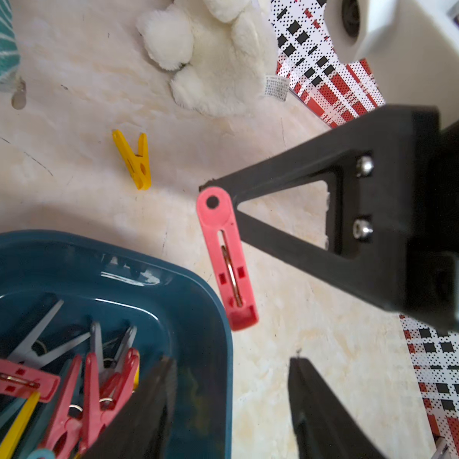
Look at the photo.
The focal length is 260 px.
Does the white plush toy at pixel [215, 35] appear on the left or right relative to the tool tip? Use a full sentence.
In this image, the white plush toy at pixel [215, 35] sits on the gripper's left.
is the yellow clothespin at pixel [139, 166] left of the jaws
Yes.
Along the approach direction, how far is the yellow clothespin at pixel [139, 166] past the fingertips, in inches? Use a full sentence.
The fingertips would draw even with the yellow clothespin at pixel [139, 166] after a forward move of 6.8 in.
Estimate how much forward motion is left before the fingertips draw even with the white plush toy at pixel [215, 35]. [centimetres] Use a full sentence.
The white plush toy at pixel [215, 35] lies ahead of the gripper tips, along the gripper axis, by 28.3 cm.
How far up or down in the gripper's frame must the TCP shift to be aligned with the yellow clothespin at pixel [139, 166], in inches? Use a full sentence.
The up/down move of the end effector in its own frame that lines it up with the yellow clothespin at pixel [139, 166] is 1.1 in up.
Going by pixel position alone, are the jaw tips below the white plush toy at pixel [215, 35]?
Yes.
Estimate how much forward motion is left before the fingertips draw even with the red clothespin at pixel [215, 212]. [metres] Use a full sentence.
Along the gripper's pointing direction, the red clothespin at pixel [215, 212] lies ahead of the fingertips by 0.019 m.
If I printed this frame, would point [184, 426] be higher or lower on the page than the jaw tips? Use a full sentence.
Point [184, 426] is lower in the frame.
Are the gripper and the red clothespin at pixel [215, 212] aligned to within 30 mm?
No.
